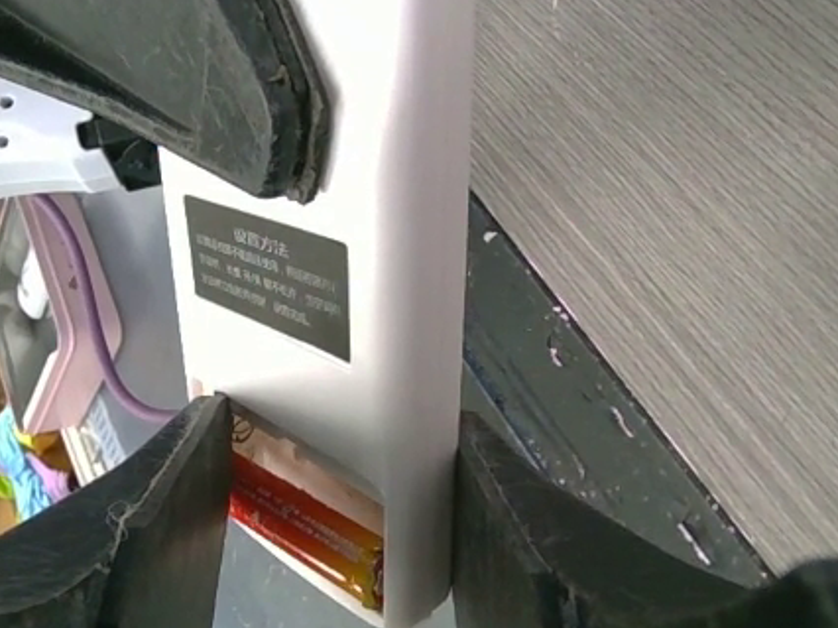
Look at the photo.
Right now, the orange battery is 2.1 cm from the gripper tips.
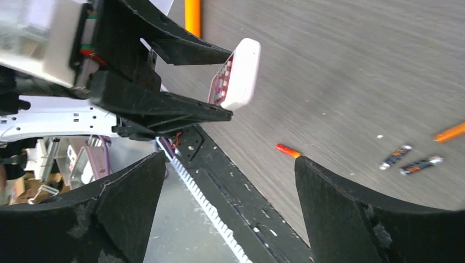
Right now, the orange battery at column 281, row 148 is 25.3 cm from the gripper tips.
